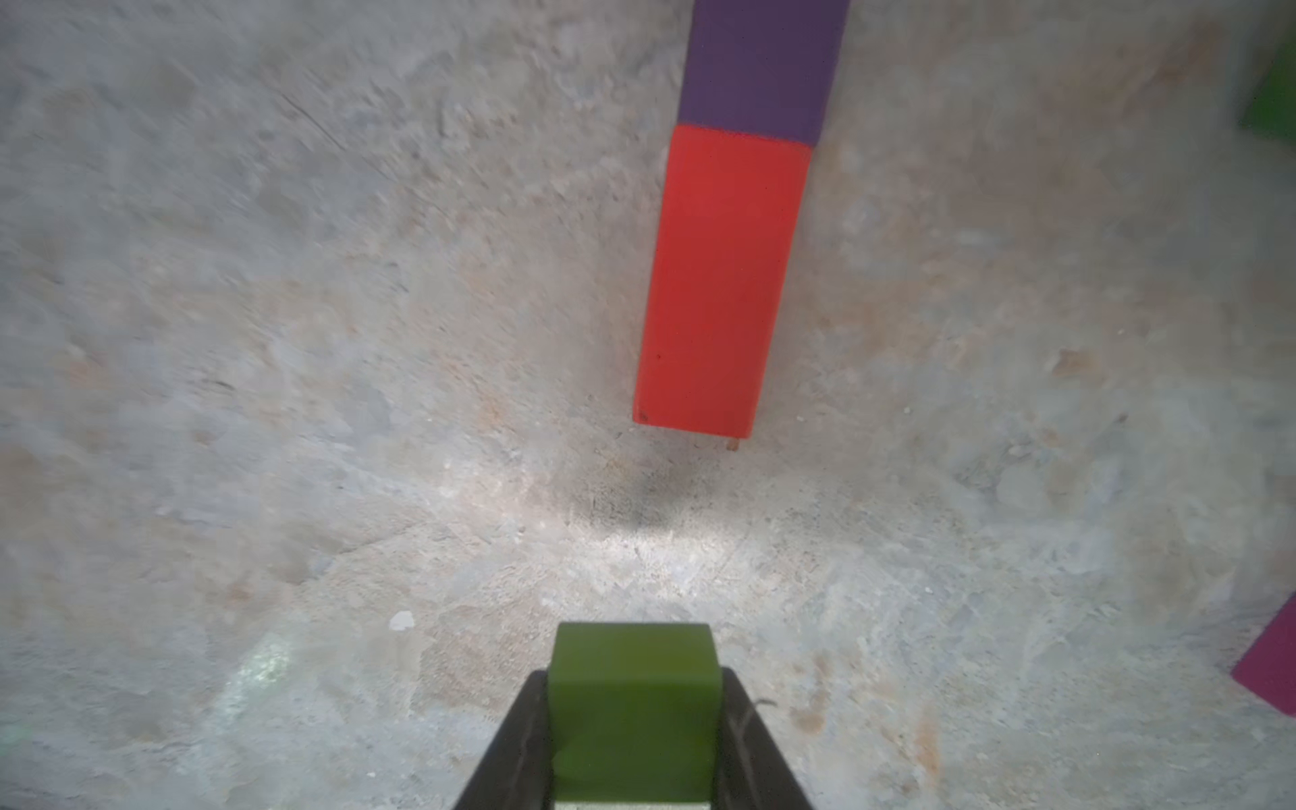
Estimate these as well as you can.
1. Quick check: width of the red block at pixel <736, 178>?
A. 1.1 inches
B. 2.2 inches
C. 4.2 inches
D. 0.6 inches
A. 1.1 inches
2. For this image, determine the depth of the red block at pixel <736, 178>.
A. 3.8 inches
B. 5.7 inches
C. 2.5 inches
A. 3.8 inches
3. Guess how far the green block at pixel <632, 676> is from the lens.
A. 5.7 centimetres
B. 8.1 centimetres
B. 8.1 centimetres
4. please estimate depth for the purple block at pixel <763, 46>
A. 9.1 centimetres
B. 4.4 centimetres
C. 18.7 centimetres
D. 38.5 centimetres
A. 9.1 centimetres
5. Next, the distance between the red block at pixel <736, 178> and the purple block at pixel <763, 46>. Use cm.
2.3 centimetres
